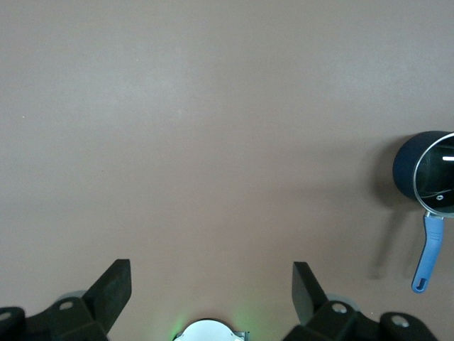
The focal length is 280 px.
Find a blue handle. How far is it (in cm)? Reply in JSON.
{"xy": [434, 224], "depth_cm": 56.1}
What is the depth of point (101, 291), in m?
0.116
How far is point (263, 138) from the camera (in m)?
0.610
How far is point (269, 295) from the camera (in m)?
0.688
